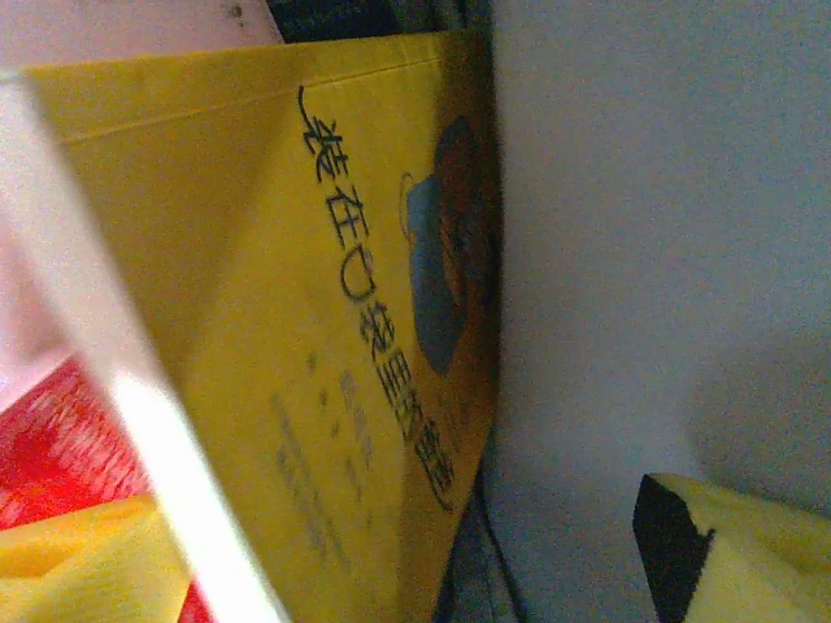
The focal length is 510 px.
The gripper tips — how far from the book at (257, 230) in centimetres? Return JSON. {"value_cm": 5.5}
